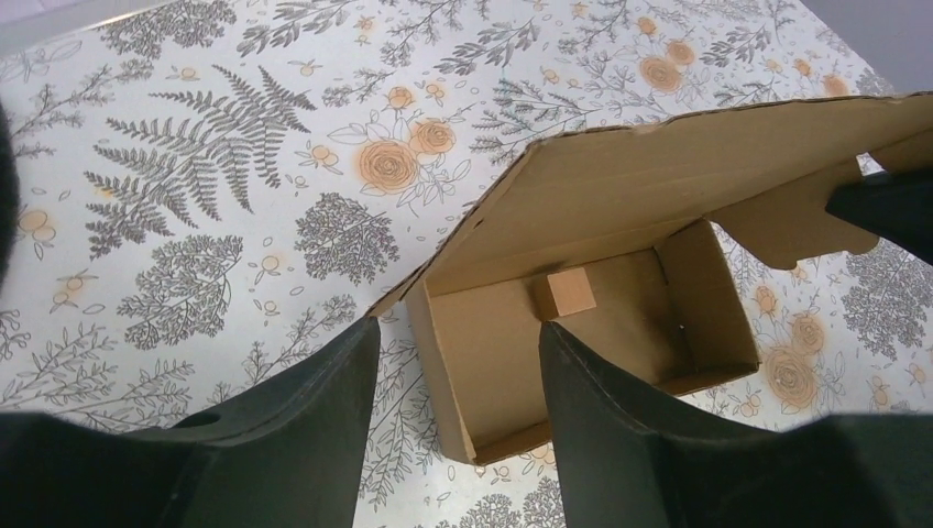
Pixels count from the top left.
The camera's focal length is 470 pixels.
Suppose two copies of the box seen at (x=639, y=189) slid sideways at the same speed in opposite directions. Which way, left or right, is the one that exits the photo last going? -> left
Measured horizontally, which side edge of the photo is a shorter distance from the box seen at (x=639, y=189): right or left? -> right
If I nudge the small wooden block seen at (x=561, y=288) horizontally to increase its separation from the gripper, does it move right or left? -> right
